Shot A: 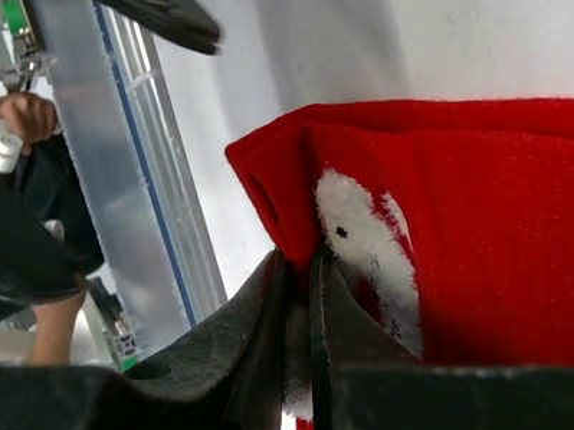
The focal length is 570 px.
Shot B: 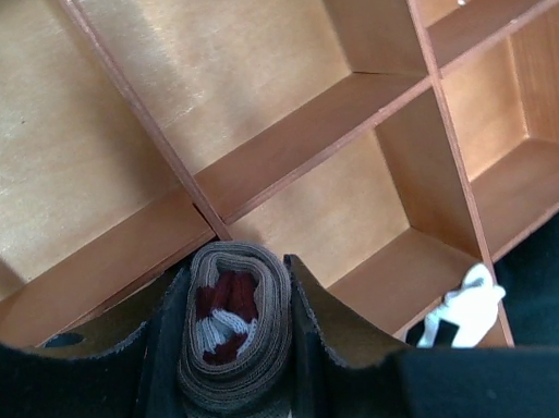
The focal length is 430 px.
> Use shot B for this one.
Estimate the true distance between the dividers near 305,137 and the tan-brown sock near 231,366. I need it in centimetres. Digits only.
8.5
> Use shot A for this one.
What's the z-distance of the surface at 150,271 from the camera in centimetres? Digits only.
48.8
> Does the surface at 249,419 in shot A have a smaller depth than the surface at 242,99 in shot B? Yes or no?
Yes.
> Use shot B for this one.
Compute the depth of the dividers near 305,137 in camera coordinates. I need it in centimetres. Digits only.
15.3
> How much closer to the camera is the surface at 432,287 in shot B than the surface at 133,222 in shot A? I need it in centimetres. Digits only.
29.8
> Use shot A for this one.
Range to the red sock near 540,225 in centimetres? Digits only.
8.6
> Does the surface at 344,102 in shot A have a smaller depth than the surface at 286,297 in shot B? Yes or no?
No.
